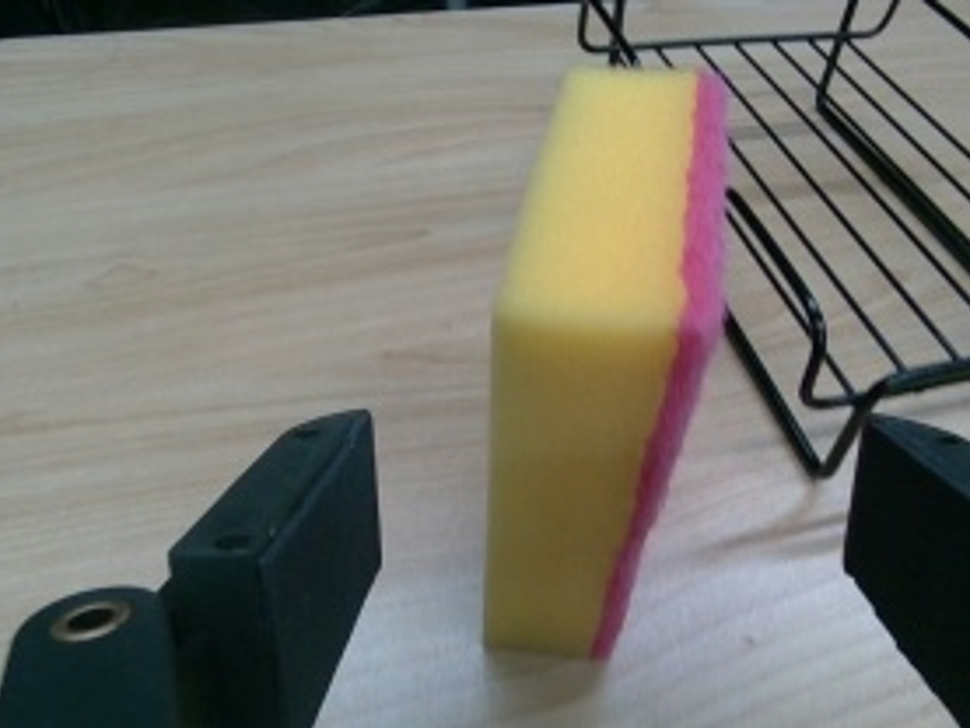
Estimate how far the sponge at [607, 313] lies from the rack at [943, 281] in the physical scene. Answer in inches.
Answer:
I'd say 8.9 in.
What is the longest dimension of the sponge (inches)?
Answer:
It measures roughly 4.9 in.
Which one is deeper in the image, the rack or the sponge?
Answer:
The rack is the farther one.
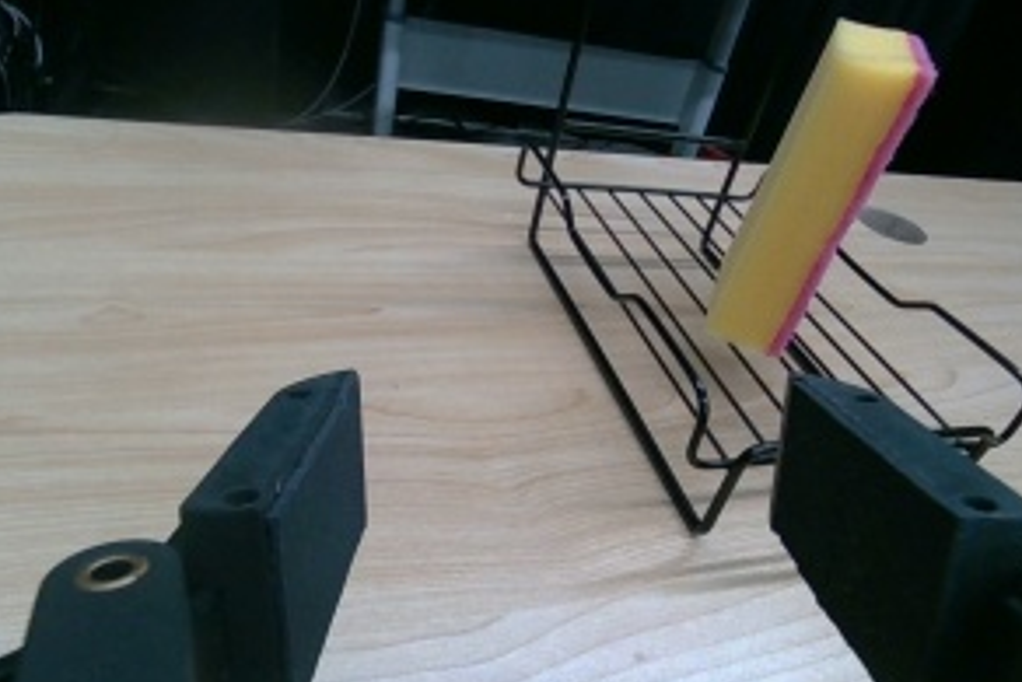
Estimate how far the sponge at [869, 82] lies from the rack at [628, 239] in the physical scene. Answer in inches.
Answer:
I'd say 7.6 in.
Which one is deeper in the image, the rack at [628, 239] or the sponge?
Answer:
The rack is the farther one.
